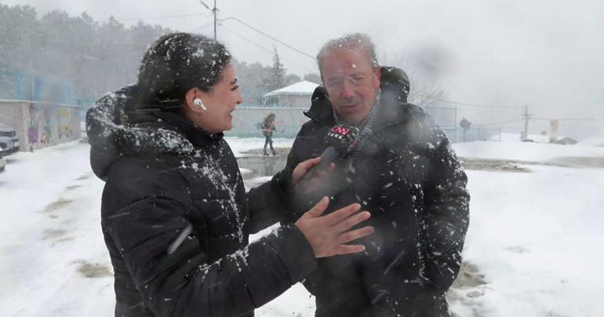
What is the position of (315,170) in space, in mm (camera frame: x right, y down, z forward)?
(61, 54, 1844)

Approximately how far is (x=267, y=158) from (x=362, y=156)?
1417 cm

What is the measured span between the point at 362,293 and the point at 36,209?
7.82 metres

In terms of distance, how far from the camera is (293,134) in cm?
2839

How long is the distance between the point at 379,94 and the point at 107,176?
1431 millimetres

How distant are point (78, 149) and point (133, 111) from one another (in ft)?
69.5

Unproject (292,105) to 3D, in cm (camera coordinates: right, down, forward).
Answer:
(-83, -448, 3488)

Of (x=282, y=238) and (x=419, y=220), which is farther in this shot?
(x=419, y=220)

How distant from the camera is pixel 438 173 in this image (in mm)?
2107

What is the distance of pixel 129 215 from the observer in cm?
119

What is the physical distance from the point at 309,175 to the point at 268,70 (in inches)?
2471

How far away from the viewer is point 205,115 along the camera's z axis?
4.97 feet

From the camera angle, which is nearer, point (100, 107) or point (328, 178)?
point (100, 107)

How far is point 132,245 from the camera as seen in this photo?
3.86ft

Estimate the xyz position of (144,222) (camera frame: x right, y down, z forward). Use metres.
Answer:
(-0.45, 0.18, 1.17)

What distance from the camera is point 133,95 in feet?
5.06

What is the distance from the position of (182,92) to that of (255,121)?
88.7 ft

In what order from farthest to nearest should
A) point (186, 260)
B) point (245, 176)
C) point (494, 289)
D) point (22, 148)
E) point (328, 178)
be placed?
point (22, 148) → point (245, 176) → point (494, 289) → point (328, 178) → point (186, 260)

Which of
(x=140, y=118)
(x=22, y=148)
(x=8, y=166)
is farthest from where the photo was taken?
(x=22, y=148)

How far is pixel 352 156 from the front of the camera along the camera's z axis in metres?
2.01

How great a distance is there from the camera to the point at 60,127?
863 inches

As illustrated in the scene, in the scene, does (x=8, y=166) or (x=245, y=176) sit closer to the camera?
(x=245, y=176)

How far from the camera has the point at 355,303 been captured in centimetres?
205
